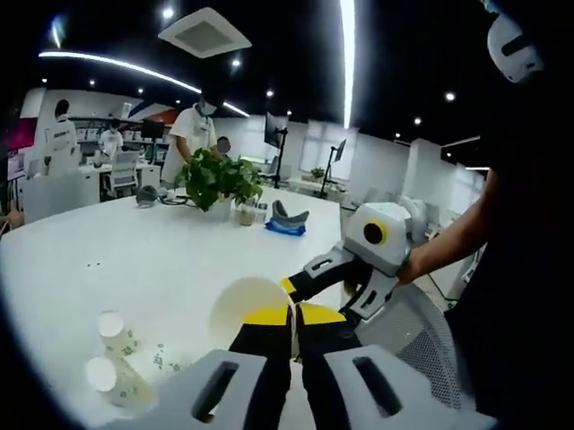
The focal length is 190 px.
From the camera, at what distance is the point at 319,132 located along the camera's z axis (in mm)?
5400

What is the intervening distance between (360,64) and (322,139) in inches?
125.03

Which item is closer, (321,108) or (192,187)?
(192,187)

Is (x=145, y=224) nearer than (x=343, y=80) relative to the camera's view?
Yes

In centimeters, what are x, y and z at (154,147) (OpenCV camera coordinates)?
(-291.6, -143.2, 308.1)

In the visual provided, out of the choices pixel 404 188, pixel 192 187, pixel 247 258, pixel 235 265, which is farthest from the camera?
pixel 404 188

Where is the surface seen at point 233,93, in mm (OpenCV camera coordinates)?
(-1591, -3323, 4270)

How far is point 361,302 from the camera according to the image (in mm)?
164

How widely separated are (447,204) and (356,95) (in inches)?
138.08

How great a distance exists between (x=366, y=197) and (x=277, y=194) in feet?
13.613

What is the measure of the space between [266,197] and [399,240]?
4.611 feet

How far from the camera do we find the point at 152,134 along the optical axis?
2.869m

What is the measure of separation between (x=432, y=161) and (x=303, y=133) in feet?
12.705

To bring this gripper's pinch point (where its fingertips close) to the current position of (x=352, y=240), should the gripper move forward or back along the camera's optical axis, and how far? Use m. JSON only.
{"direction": "forward", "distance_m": 0.083}

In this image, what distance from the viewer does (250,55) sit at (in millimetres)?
2545

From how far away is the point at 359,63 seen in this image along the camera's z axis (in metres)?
2.242

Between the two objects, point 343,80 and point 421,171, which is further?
point 421,171

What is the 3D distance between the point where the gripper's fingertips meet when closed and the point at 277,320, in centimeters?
3.8

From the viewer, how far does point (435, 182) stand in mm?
3739

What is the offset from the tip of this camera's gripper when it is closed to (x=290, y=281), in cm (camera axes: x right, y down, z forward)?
(0.1, 2.3, 7.3)

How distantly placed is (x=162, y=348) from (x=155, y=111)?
20.840 feet

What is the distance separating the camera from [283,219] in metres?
0.817

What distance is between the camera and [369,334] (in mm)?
283

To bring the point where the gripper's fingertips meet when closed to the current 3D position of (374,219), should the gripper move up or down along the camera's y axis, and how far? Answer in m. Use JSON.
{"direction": "up", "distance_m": 0.046}

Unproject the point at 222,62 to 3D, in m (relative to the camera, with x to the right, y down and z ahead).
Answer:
(-1.344, -2.981, 2.632)

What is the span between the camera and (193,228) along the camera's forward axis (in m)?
0.674

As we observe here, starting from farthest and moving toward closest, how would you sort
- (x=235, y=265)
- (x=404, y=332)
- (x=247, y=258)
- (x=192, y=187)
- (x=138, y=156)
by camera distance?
(x=138, y=156) → (x=192, y=187) → (x=247, y=258) → (x=235, y=265) → (x=404, y=332)
